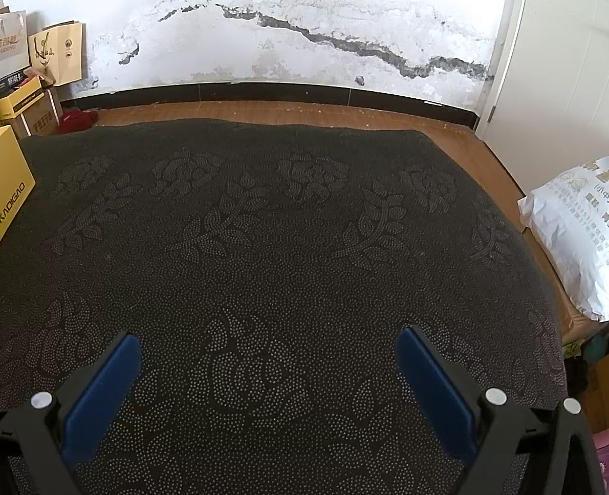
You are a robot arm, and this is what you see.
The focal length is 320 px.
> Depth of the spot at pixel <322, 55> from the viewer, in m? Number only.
1.37
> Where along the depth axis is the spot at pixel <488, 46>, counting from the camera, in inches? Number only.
50
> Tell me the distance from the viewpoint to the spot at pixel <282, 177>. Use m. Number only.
0.38
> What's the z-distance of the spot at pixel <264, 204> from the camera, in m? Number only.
0.35
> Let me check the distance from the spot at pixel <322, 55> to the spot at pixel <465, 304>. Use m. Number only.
1.49
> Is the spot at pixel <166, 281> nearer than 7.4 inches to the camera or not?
Nope
